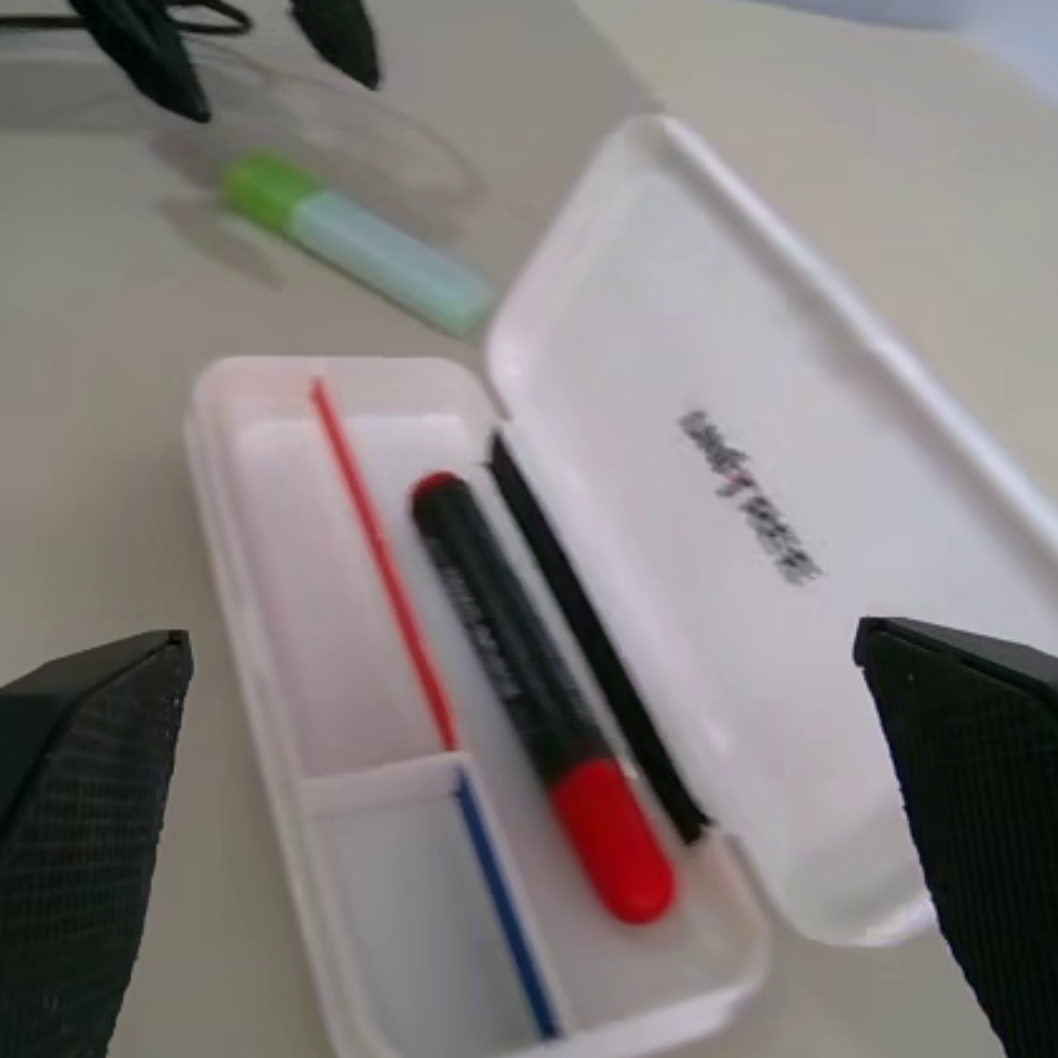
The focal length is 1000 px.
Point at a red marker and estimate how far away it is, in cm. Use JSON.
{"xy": [605, 827], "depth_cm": 21.3}
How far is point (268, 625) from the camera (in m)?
0.244
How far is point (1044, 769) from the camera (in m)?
0.072
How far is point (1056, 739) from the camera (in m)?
0.071
